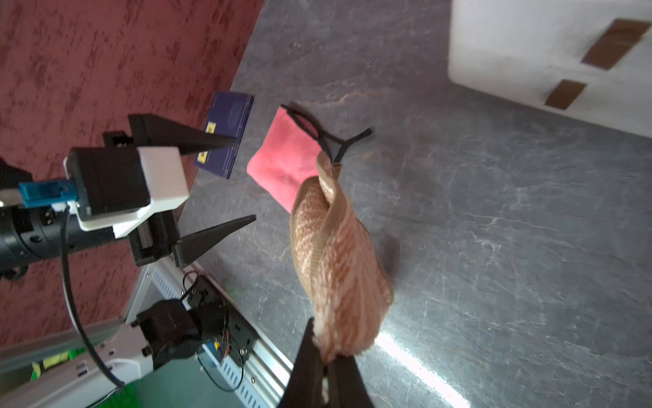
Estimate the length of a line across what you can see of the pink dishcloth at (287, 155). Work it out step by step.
True size ~ 12.6 cm
Edge pixels: (264, 188), (305, 132)
Size in the image = sqrt((305 - 264)**2 + (188 - 132)**2) = 69 px
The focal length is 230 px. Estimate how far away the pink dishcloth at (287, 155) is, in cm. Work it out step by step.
Depth = focal length * true size / size in the image = 230 * 12.6 / 69 = 42.0 cm
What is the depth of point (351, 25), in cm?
42.9
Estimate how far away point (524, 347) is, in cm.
26.9
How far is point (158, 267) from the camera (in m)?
0.60
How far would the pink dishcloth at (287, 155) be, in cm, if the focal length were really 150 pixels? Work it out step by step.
Depth = focal length * true size / size in the image = 150 * 12.6 / 69 = 27.4 cm
